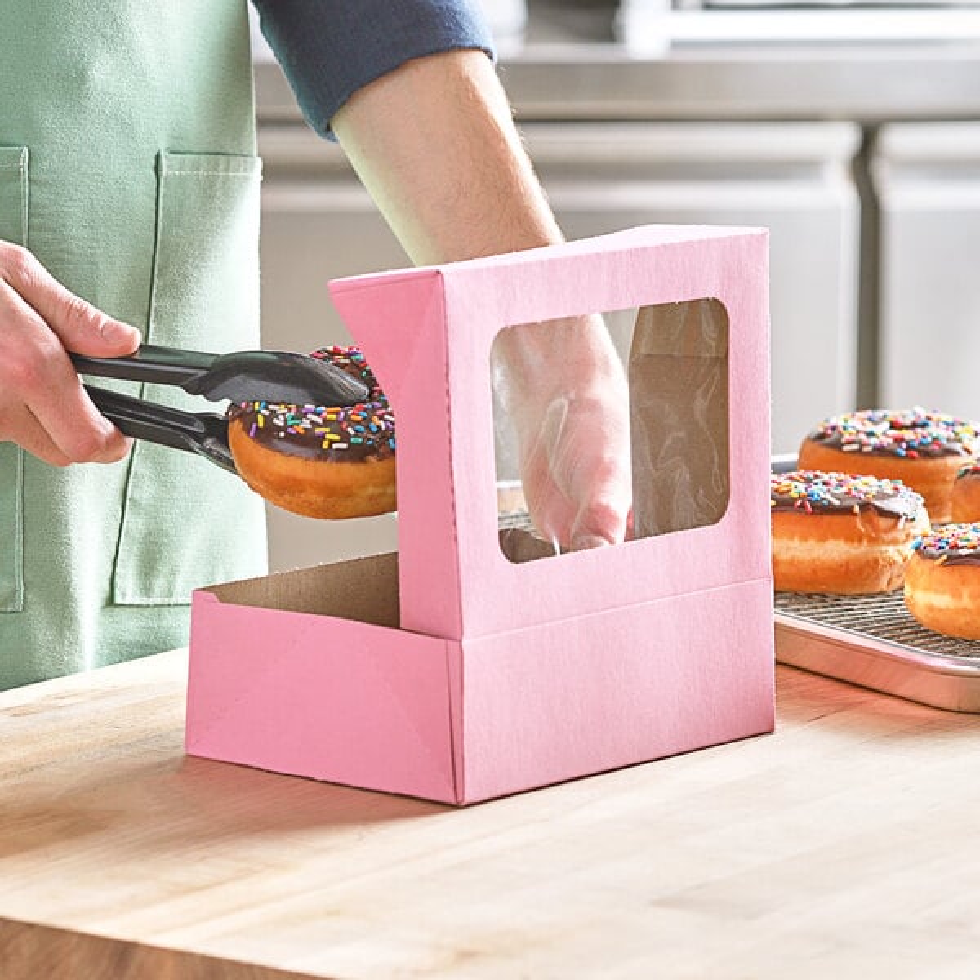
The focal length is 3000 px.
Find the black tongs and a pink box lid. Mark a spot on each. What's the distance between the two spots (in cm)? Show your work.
Black tongs: pixel (214, 387), depth ~ 135.2 cm
Pink box lid: pixel (458, 422), depth ~ 126.4 cm
Difference across the image ~ 11.2 cm
Depth difference = 135.2 - 126.4 = 8.8 cm
Straight-line distance = sqrt(difference across the image**2 + depth difference**2) = sqrt(11.2**2 + 8.8**2) = 14.2 cm
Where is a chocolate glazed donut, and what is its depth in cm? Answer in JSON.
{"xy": [320, 449], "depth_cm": 134.9}
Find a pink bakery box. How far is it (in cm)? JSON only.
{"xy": [476, 613], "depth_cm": 128.3}
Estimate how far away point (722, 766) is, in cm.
134.4
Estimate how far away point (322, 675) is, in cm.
133.3
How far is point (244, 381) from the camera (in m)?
1.34
